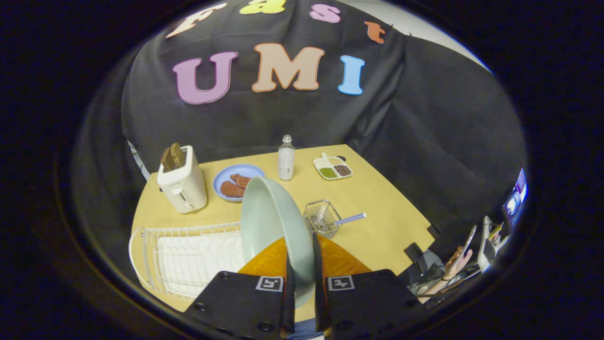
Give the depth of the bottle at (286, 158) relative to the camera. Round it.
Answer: approximately 0.55 m
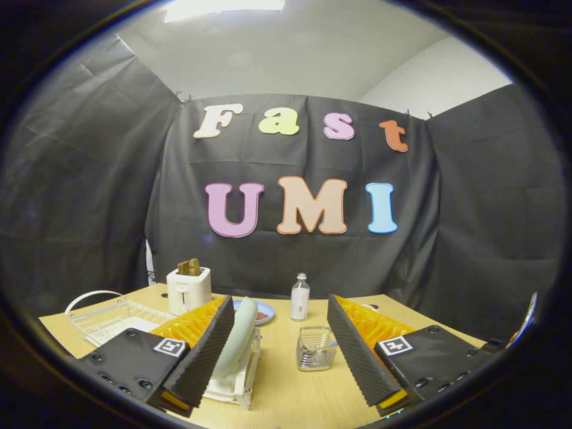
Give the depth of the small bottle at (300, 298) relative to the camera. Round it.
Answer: approximately 0.59 m
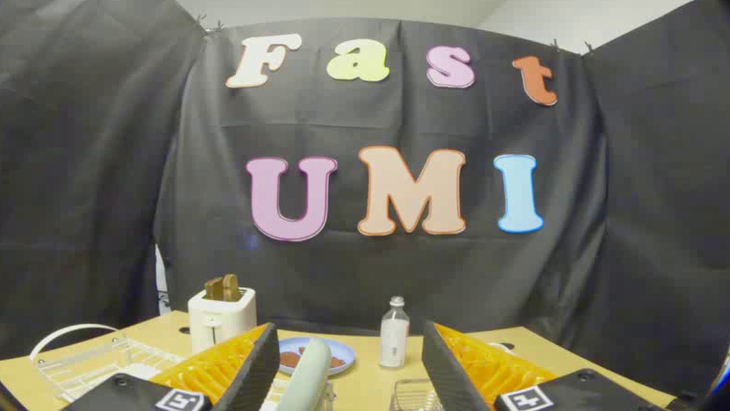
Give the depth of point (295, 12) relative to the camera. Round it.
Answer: approximately 1.31 m
